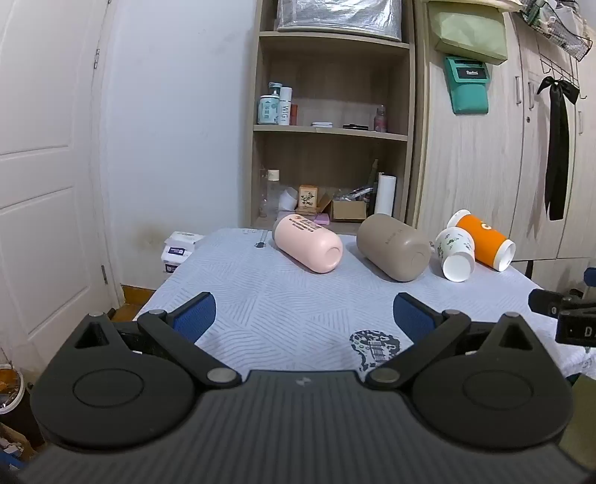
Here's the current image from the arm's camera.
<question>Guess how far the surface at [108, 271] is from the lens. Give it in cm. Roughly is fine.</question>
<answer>~122 cm</answer>
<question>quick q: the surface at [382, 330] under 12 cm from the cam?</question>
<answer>no</answer>
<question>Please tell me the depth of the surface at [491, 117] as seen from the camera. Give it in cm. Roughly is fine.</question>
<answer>~65 cm</answer>
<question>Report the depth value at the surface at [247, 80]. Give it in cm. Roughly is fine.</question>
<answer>~102 cm</answer>
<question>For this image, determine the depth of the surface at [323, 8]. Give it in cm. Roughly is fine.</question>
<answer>~62 cm</answer>
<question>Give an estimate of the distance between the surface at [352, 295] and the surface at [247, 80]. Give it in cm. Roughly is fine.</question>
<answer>~102 cm</answer>
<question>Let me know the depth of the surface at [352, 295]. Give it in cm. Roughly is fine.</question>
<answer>~33 cm</answer>
